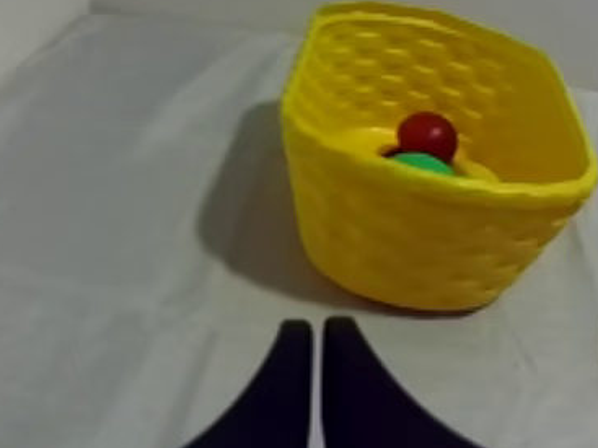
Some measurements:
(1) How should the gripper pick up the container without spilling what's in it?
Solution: Grip the rim and keep it upright
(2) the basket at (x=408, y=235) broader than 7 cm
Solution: yes
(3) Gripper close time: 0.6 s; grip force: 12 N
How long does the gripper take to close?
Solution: The gripper takes 0.6 s to close.
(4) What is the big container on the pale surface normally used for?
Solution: Holding or carrying small items
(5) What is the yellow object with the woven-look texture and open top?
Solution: A basket
